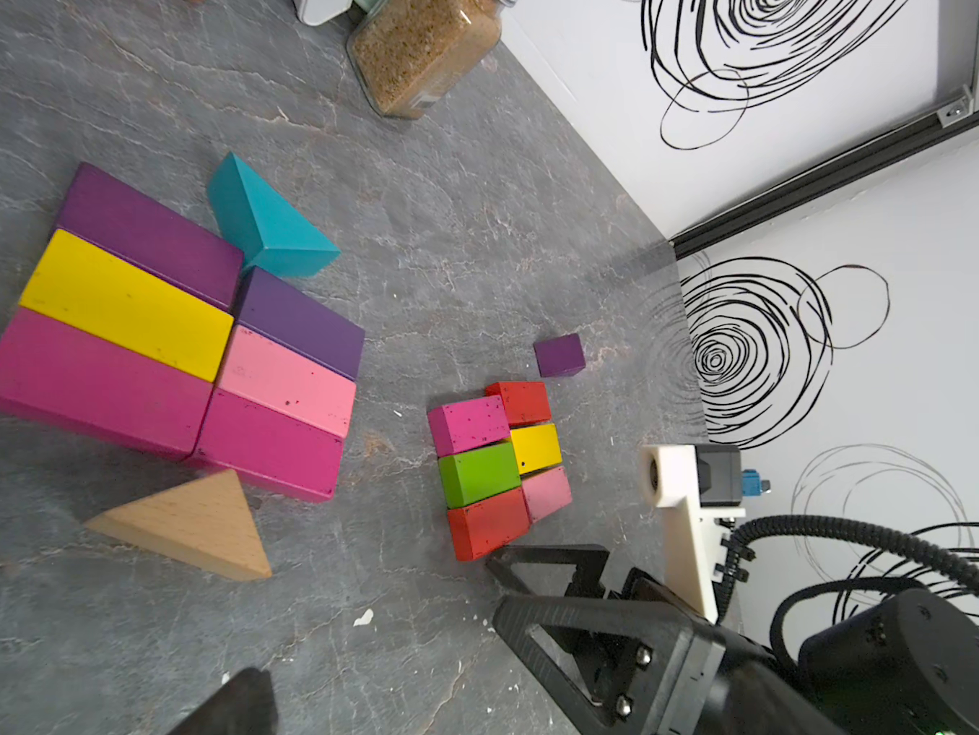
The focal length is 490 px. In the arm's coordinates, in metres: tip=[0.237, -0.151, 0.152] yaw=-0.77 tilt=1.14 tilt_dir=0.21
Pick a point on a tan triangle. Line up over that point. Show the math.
Tan triangle: pixel (191, 523)
Going straight down, the gripper lands at: (196, 658)
Gap right in the picture ≈ -0.021 m
Gap up in the picture ≈ 0.041 m
Picture right, in the arm's axes = (cos(yaw), sin(yaw)) = (cos(-0.77), sin(-0.77)) = (0.718, -0.696)
Picture up, in the arm's axes = (-sin(yaw), cos(yaw)) = (0.696, 0.718)
Move = gap right × picture right + gap up × picture up = -0.021 × (0.718, -0.696) + 0.041 × (0.696, 0.718) = (0.013, 0.044) m
Target = tip + move = (0.237, -0.151) + (0.013, 0.044) = (0.250, -0.107) m
Distance to move = √(0.013² + 0.044²) = 0.046 m
Already lined up (within 0.02 m)? 0.046 ≥ 0.02, so no
